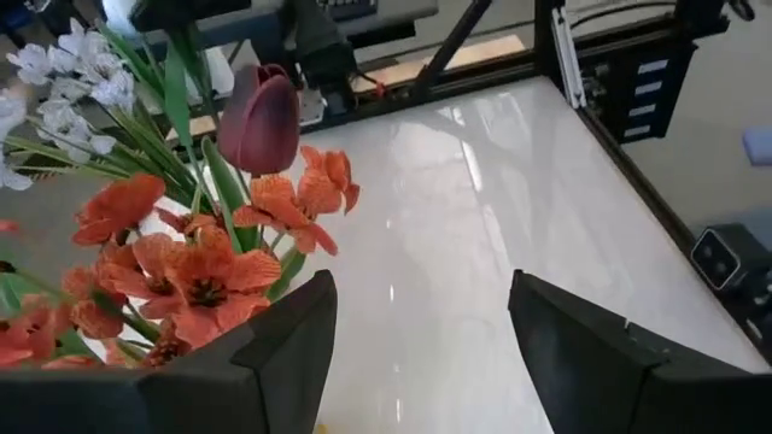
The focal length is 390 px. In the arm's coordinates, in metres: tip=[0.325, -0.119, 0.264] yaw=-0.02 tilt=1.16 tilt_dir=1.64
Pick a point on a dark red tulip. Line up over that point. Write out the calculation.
Dark red tulip: pixel (269, 113)
Going straight down, the gripper lands: below the picture
Gap right in the picture ~ -0.053 m
Gap up in the picture ~ 0.072 m
Picture right, in the arm's axes = (cos(yaw), sin(yaw)) = (cos(-0.02), sin(-0.02)) = (1.000, -0.020)
Picture up, in the arm's axes = (-sin(yaw), cos(yaw)) = (0.020, 1.000)
Move = gap right * picture right + gap up * picture up = -0.053 * (1.000, -0.020) + 0.072 * (0.020, 1.000) = (-0.052, 0.073) m
New position = tip + move = (0.325, -0.119) + (-0.052, 0.073) = (0.273, -0.046) m
Length of the move = sqrt((-0.052)**2 + 0.073**2) = 0.090 m
Lined up to begin with (within 0.02 m)? 0.090 >= 0.02, so no
